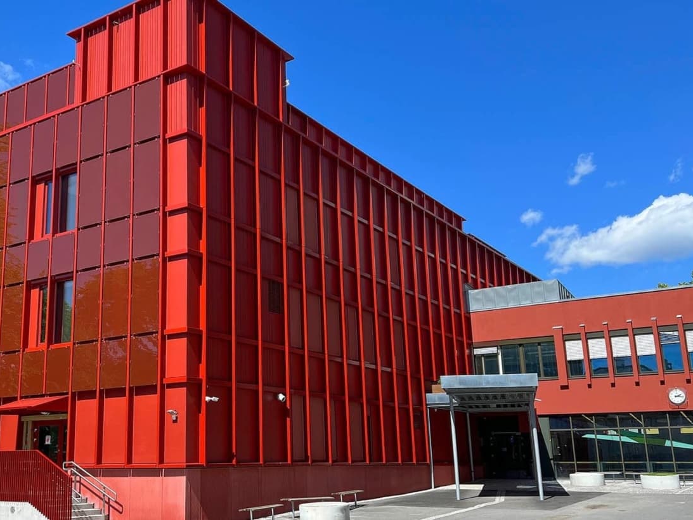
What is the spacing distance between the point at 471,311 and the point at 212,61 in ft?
71.5

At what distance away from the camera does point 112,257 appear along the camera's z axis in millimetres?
22431

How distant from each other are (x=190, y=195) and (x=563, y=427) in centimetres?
2318

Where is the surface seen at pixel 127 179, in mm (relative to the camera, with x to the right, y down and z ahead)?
(-6772, -2505, 22891)

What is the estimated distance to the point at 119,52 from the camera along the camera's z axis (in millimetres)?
24808

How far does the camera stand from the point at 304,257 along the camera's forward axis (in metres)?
26.3

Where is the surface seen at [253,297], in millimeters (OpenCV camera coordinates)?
(-2948, 1172, 23609)

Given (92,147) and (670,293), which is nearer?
(92,147)

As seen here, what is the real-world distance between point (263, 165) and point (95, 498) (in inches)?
465

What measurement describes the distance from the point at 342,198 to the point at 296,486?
1169cm

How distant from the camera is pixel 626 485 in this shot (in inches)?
1270

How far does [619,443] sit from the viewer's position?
116ft

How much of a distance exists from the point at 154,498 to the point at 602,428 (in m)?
23.4

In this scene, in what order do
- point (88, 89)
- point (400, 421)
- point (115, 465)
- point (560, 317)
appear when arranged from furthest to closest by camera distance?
point (560, 317) → point (400, 421) → point (88, 89) → point (115, 465)

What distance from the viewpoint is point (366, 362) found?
95.8 ft

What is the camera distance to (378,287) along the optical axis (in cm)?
3161

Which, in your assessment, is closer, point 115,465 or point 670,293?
point 115,465

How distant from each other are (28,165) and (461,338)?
75.3 ft

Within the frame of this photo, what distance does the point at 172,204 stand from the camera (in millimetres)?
21793

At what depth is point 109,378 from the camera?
2135 centimetres

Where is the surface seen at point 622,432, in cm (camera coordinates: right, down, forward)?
(1262, 793, 3536)

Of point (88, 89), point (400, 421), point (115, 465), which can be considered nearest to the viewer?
point (115, 465)

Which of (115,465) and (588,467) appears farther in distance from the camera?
(588,467)
